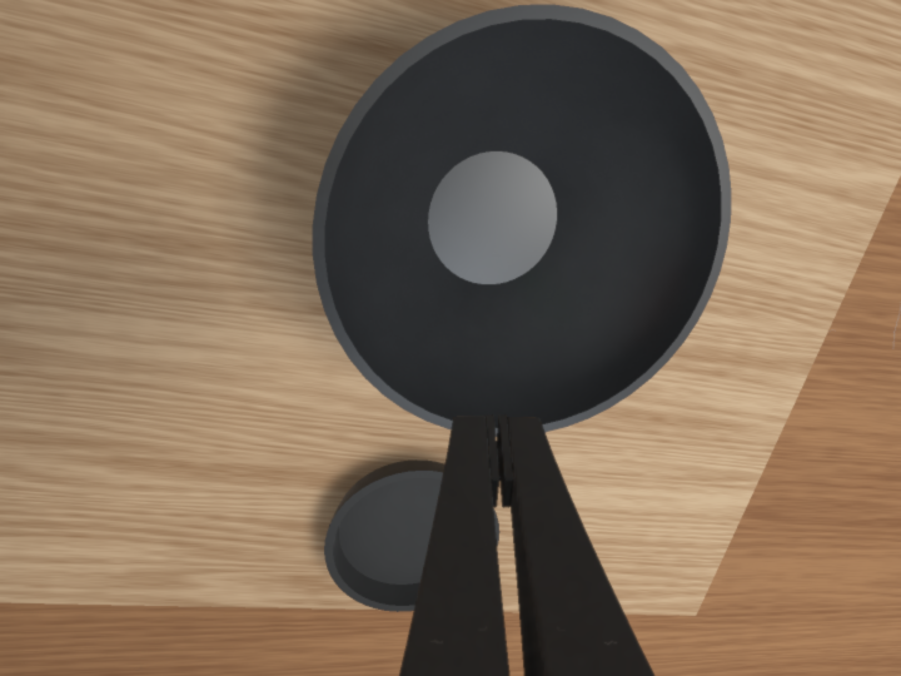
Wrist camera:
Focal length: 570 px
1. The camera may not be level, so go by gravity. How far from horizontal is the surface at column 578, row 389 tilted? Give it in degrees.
63
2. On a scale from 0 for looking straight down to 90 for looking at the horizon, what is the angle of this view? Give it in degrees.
24
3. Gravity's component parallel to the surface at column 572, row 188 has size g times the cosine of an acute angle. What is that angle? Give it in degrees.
46
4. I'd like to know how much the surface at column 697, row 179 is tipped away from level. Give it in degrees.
65
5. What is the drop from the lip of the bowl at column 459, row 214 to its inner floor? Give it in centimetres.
5.0
